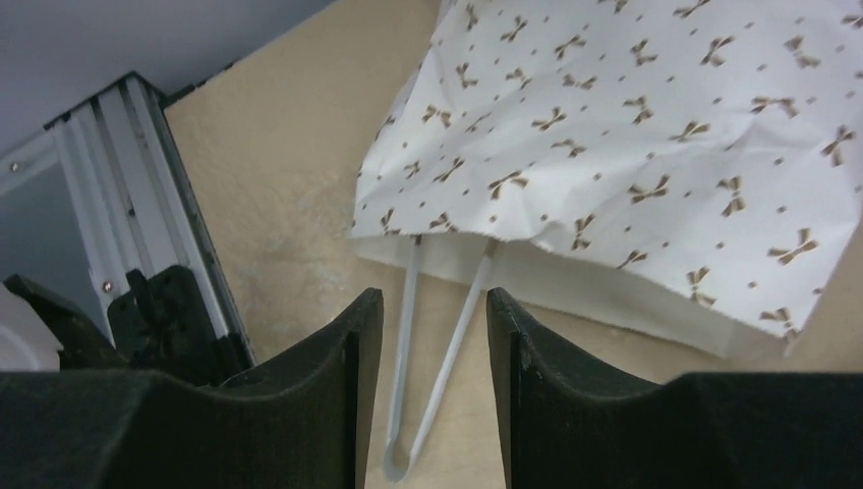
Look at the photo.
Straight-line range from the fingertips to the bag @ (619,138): 5.0 in.
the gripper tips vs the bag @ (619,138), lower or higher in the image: Lower.
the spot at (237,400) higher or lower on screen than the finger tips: Lower.
